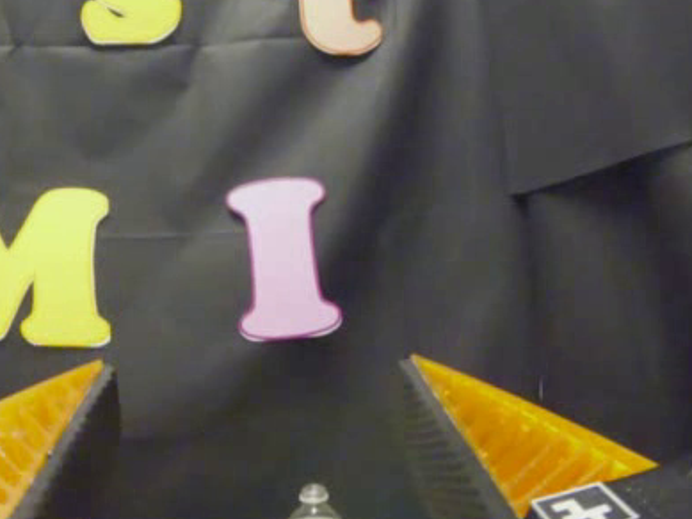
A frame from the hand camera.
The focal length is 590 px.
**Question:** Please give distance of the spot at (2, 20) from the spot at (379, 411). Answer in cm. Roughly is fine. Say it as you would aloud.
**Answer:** one hundred eight centimetres

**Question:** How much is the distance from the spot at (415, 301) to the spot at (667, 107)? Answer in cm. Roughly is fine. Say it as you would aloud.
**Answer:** fifty-four centimetres

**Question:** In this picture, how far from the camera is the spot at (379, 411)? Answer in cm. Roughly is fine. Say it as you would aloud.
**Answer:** ninety-five centimetres

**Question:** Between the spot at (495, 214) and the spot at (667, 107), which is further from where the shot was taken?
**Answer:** the spot at (495, 214)

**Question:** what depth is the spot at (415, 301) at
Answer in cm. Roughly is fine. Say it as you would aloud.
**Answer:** ninety-eight centimetres

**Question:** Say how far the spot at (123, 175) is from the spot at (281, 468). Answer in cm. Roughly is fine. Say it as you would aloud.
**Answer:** sixty-four centimetres

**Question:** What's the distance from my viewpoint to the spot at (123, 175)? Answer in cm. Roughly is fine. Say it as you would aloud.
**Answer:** ninety-one centimetres

